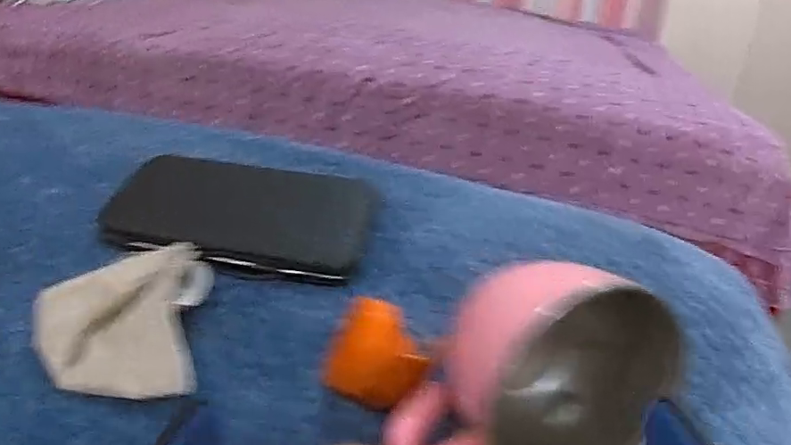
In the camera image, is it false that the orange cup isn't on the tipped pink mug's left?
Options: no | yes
yes
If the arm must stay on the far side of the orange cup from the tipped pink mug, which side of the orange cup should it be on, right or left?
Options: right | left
left
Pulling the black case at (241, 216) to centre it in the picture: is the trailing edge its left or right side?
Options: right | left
left
